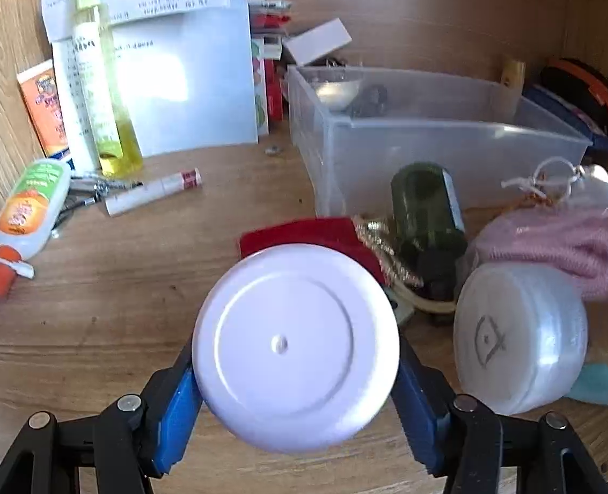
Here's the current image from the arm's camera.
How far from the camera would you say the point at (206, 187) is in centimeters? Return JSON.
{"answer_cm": 26.6}
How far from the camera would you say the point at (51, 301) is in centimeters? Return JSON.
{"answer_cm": 17.2}
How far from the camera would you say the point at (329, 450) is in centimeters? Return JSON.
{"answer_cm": 11.6}
